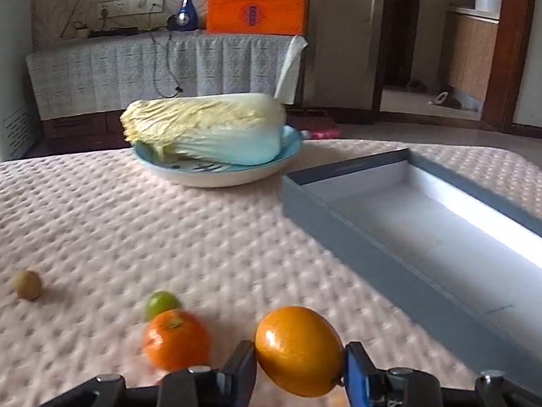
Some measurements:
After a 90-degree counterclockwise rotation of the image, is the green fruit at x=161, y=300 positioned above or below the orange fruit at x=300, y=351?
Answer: below
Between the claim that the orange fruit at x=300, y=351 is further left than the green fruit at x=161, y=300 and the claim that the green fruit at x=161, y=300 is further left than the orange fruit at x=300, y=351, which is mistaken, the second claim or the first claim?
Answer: the first claim
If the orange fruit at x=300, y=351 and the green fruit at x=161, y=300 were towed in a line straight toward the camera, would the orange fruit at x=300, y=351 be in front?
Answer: yes
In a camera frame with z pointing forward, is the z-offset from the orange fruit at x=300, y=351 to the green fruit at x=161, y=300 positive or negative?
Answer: positive
